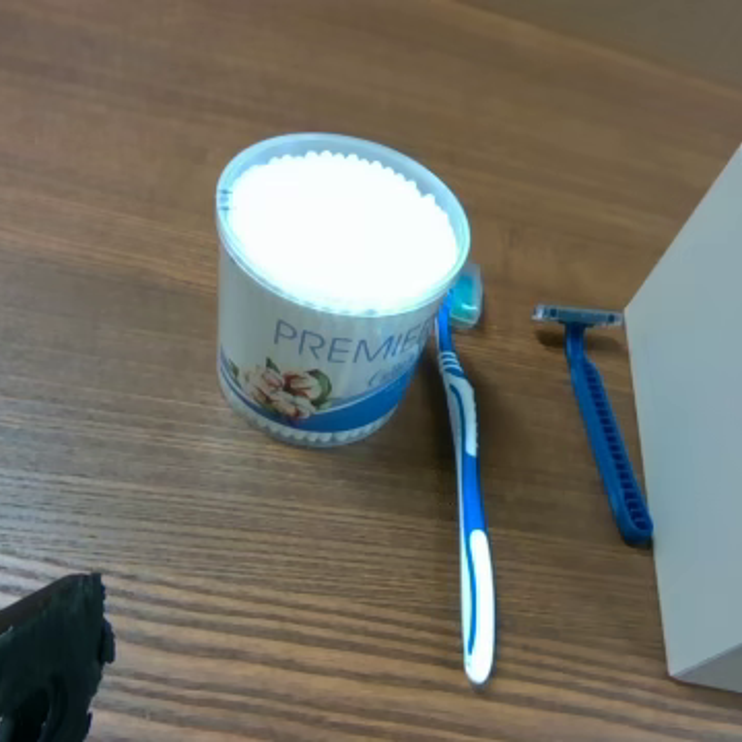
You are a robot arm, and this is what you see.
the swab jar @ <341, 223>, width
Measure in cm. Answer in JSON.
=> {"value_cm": 7}
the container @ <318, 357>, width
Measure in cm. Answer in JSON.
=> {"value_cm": 7}
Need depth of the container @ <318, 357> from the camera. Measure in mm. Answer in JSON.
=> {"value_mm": 208}
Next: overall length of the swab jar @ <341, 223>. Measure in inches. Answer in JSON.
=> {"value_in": 4}
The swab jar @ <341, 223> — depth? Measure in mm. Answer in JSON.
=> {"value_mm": 210}
